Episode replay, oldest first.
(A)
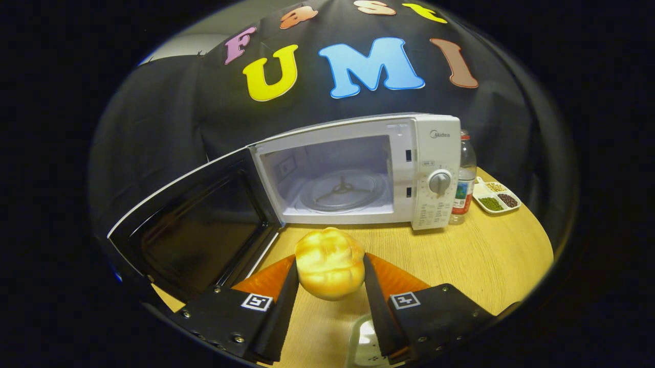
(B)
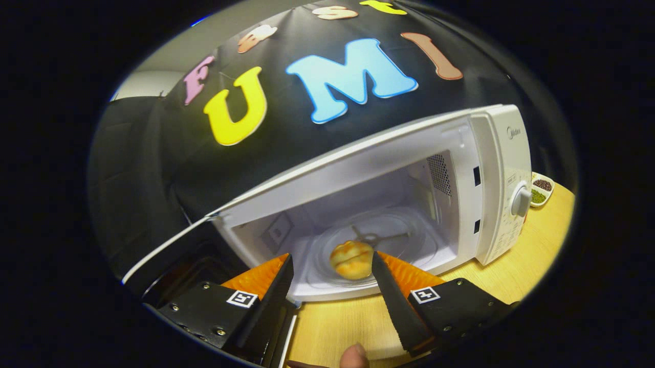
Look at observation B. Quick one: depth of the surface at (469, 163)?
11.3 centimetres
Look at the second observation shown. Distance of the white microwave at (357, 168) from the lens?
11.9 centimetres
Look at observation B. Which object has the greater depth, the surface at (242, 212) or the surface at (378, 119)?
The surface at (378, 119)
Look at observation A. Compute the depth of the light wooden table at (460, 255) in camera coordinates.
21.5 centimetres
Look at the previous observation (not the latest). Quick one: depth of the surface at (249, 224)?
31.7 centimetres
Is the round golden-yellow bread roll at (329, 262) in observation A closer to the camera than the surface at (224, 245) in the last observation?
Yes
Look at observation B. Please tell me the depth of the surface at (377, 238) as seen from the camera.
28.9 centimetres
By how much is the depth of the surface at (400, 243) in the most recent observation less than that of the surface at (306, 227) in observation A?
15.5 centimetres
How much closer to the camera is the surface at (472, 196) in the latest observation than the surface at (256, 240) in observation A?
18.2 centimetres
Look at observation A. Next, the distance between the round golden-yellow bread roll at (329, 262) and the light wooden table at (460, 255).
26.5 centimetres
